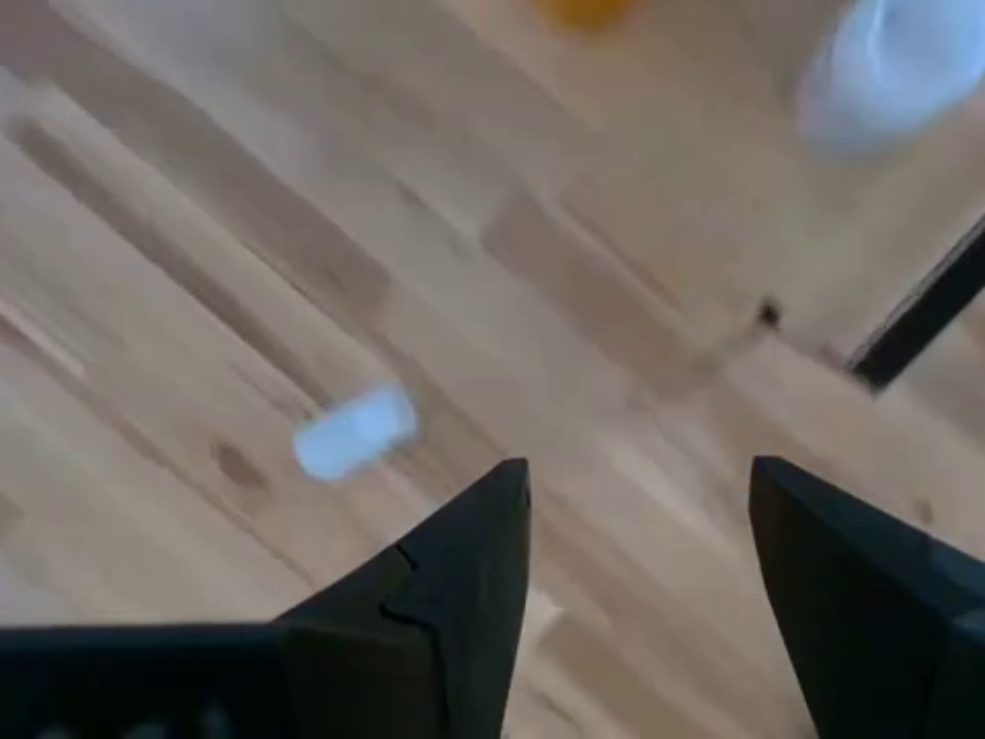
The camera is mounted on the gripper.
With depth held fixed, what translation aligns the gripper with the white bottle at [905, 60]? Answer in metres. 0.061 m right, 0.069 m up
Checking alignment with the white cap at [353, 434]: does the arm go left or right? left
How far is the white bottle at [905, 60] in front of your fingers, counting only the direction they point? Answer in metres. 0.068 m
